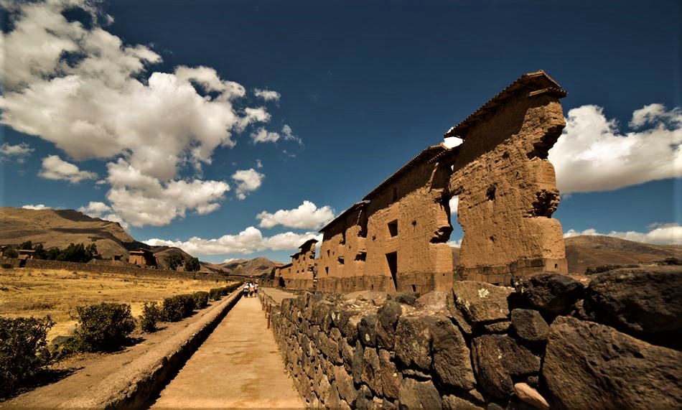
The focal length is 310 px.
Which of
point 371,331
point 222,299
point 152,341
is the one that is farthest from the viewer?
point 222,299

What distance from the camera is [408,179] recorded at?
1510 cm

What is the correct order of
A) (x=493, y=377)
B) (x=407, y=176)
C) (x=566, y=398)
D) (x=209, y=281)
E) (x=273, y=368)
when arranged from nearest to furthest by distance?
(x=566, y=398) < (x=493, y=377) < (x=273, y=368) < (x=407, y=176) < (x=209, y=281)

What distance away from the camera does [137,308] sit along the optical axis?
19031 mm

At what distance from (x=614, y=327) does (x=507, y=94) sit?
29.9 ft

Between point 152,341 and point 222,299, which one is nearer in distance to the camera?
point 152,341

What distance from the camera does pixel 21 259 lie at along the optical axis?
4181 cm

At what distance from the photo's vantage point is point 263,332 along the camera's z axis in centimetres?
1445

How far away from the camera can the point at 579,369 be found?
5.68 ft

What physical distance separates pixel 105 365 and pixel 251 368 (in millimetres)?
3732

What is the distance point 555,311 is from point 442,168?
11430mm

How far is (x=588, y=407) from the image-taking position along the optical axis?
167 cm

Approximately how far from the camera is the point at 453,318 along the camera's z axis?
2.82 meters

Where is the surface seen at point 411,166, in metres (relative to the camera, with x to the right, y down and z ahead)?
(3.32, -1.82, 14.59)

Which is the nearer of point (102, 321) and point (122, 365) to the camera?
point (122, 365)

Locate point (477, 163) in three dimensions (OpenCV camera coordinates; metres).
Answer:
(4.57, -1.40, 10.42)

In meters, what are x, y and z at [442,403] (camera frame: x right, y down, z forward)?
(0.87, 1.70, 2.67)

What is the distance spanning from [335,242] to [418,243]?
45.7 ft

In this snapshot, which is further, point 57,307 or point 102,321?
point 57,307

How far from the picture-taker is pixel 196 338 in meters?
10.7

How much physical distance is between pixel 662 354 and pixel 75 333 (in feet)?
42.8

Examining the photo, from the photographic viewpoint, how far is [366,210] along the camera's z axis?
21.2 m

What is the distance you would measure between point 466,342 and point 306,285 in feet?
121
